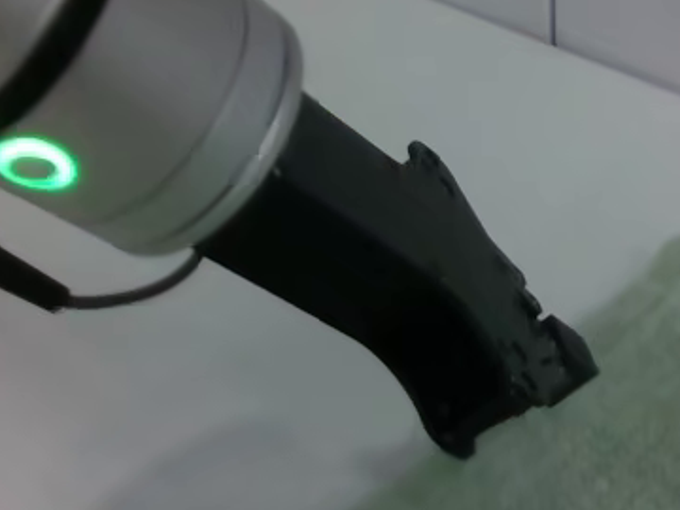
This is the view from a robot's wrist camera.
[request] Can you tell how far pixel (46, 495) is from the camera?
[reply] approx. 37.8cm
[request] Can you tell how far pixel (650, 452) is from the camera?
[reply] approx. 35.8cm
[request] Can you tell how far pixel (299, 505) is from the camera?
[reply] approx. 36.1cm
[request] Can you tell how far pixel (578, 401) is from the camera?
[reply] approx. 37.9cm
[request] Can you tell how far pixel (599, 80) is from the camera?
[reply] approx. 55.3cm
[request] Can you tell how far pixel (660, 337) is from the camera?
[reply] approx. 39.9cm
